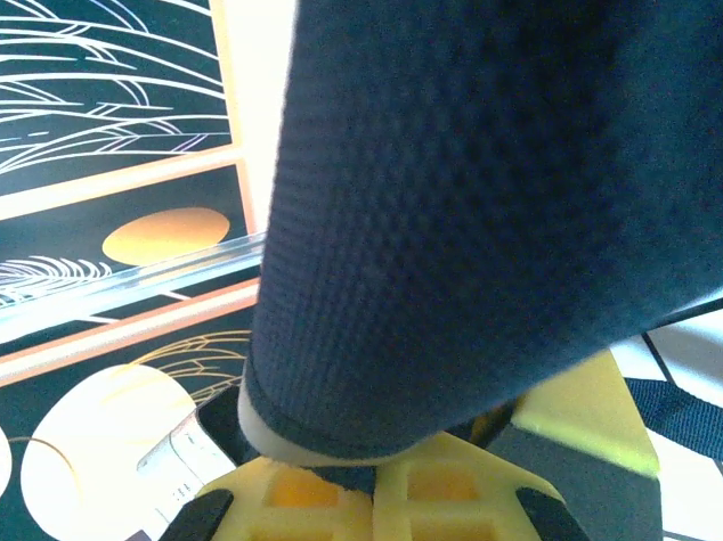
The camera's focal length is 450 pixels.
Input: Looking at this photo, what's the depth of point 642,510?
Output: The depth is 9.3 centimetres.
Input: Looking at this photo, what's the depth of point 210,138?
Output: The depth is 50.0 centimetres.
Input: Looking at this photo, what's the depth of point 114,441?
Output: The depth is 66.4 centimetres.
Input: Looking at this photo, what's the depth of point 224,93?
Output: The depth is 44.6 centimetres.
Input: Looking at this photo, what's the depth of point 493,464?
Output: The depth is 6.9 centimetres.
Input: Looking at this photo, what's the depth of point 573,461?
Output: The depth is 9.4 centimetres.
